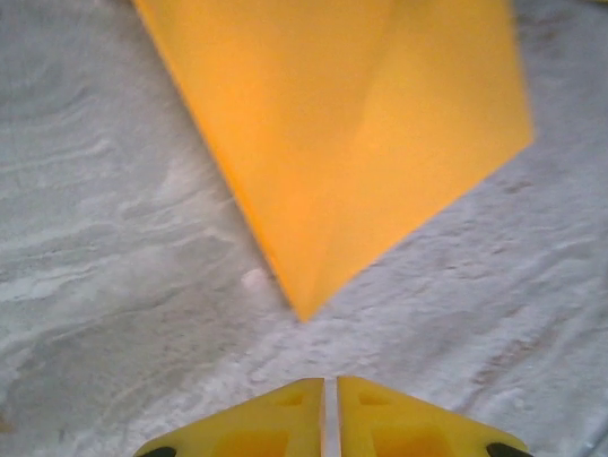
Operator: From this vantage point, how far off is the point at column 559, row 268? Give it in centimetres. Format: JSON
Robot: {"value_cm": 16.8}
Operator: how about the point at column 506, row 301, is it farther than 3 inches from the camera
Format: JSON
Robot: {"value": true}
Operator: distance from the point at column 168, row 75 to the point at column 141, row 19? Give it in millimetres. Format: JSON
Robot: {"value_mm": 11}
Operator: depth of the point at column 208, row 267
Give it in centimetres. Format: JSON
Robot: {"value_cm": 10.1}
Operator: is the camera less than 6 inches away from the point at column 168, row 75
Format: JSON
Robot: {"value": true}
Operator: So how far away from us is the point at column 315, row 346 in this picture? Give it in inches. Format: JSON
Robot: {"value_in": 4.7}
